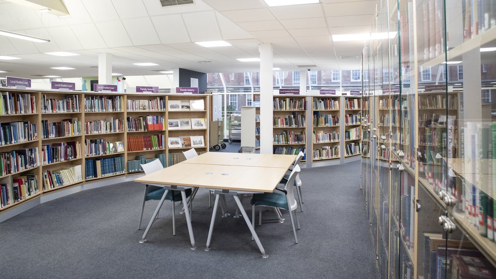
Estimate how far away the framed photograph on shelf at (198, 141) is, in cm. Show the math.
Edges: (190, 141), (204, 141)
True size ≈ 32.0 cm
Size in pixels = 204 - 190 = 14 px
Focal length ≈ 330 px
Depth = focal length · true size / size in pixels = 330 · 32.0 / 14 = 754.3 cm
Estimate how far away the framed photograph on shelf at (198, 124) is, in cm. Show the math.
Edges: (191, 123), (205, 123)
True size ≈ 34.1 cm
Size in pixels = 205 - 191 = 14 px
Depth = focal length · true size / size in pixels = 330 · 34.1 / 14 = 803.8 cm
